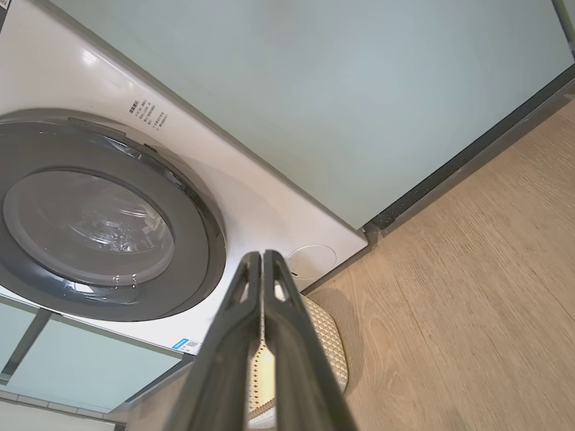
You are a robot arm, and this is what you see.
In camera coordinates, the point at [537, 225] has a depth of 48.5 centimeters.
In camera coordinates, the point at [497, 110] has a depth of 50.7 centimeters.
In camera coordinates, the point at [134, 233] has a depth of 59.0 centimeters.
